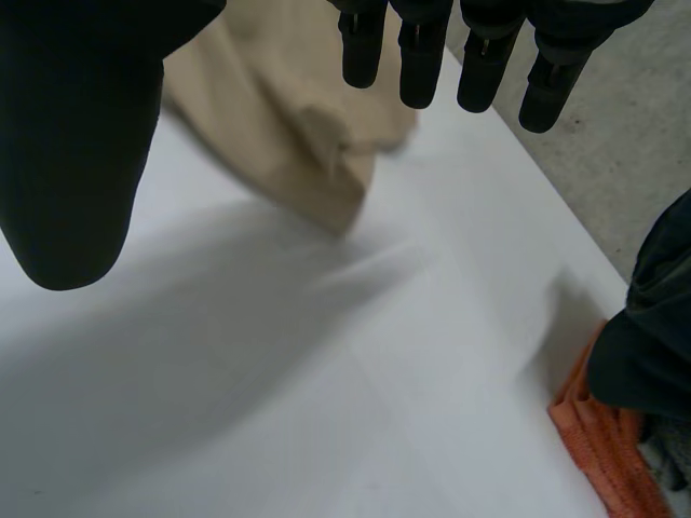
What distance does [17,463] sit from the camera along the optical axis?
126 millimetres

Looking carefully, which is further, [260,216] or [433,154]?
[433,154]

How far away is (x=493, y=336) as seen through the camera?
1.039ft

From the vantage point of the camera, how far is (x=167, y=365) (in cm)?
16.7

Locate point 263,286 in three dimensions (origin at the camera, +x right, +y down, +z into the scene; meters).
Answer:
(-0.039, 0.016, 0.215)

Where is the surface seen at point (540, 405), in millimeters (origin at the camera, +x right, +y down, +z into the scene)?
(144, 109, 307)

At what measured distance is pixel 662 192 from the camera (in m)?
0.571

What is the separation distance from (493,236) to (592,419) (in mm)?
177

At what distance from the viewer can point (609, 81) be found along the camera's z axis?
577 millimetres

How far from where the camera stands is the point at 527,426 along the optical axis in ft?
0.932

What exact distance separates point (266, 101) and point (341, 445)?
0.702ft

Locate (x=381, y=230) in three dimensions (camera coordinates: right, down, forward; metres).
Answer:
(0.028, -0.018, 0.301)

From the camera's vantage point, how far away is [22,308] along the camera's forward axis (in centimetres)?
14.7

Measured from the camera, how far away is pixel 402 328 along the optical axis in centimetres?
25.9

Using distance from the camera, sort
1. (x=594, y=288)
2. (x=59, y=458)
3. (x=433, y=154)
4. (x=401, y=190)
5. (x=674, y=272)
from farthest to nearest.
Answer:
(x=594, y=288)
(x=433, y=154)
(x=401, y=190)
(x=674, y=272)
(x=59, y=458)

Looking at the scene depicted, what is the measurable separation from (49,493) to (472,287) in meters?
0.285

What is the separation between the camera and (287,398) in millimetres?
190

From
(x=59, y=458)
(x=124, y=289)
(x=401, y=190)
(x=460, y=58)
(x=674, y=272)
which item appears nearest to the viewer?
(x=59, y=458)

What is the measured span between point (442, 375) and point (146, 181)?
197 mm

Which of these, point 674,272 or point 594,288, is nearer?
point 674,272

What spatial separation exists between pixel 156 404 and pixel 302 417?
2.50 inches

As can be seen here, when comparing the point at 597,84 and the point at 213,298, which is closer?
the point at 213,298

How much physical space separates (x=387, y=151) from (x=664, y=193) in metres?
0.445
